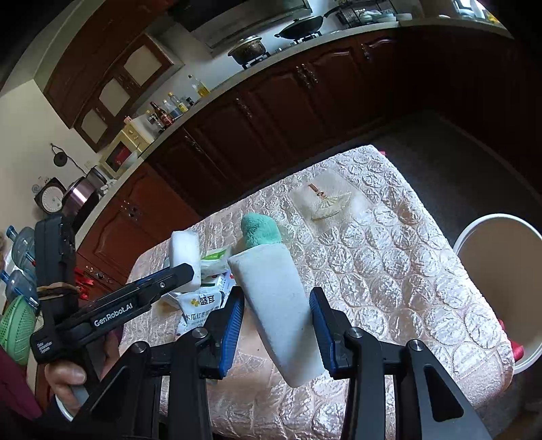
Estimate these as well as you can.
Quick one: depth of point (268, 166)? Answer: ~1.361 m
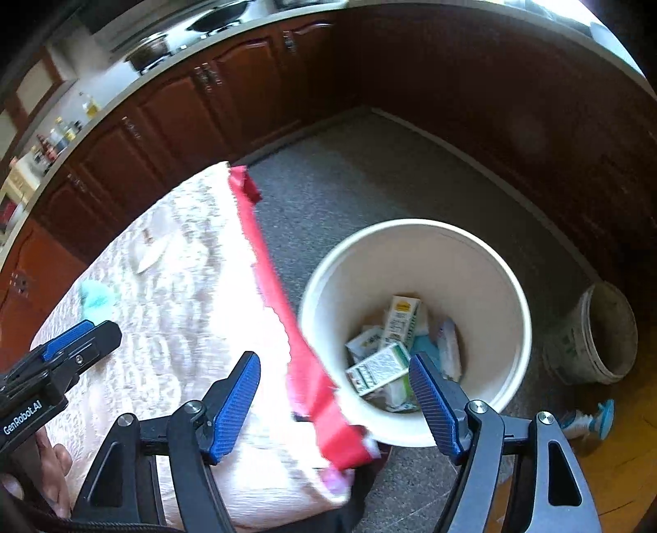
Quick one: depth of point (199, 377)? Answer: ~0.163 m
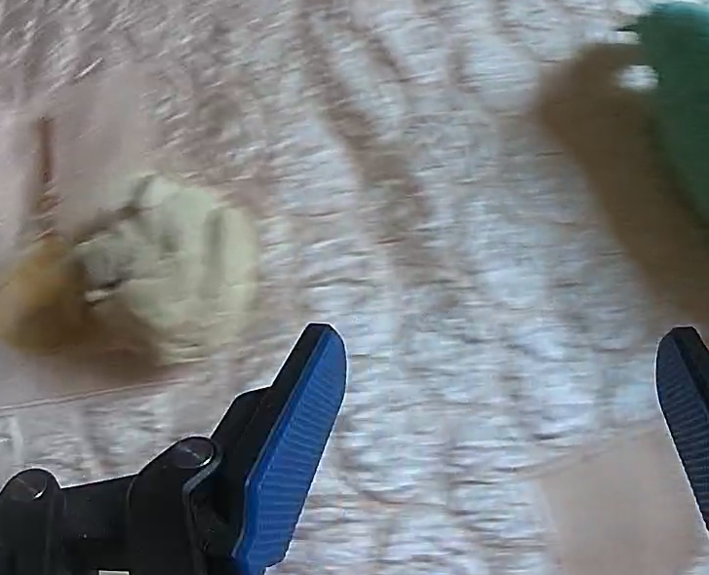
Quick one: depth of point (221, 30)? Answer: ~0.239 m
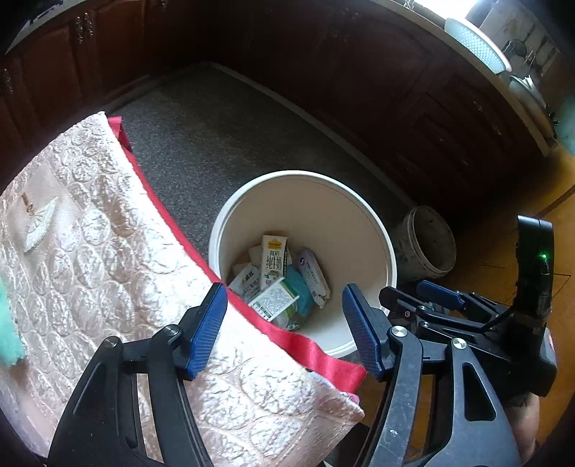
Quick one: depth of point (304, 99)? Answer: ~1.007 m
